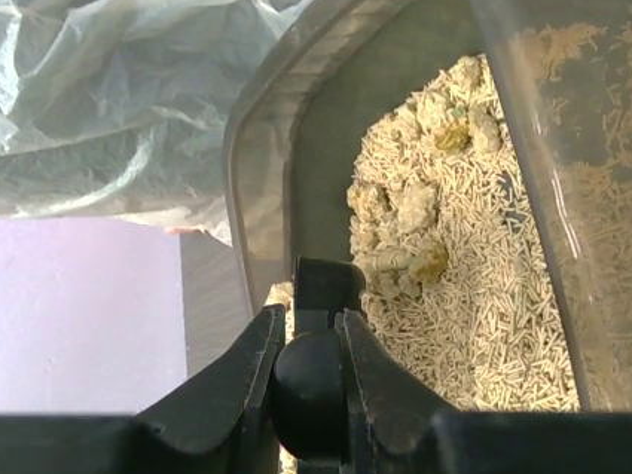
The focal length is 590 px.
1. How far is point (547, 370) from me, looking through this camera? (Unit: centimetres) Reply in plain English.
24.0 centimeters from the camera.
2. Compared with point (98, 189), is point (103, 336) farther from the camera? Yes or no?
yes
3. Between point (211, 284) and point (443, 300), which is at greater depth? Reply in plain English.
Point (211, 284), it's more distant.
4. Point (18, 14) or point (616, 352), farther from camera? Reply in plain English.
Point (18, 14) is deeper.
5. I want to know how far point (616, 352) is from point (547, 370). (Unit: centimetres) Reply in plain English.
10.8 centimeters or so.
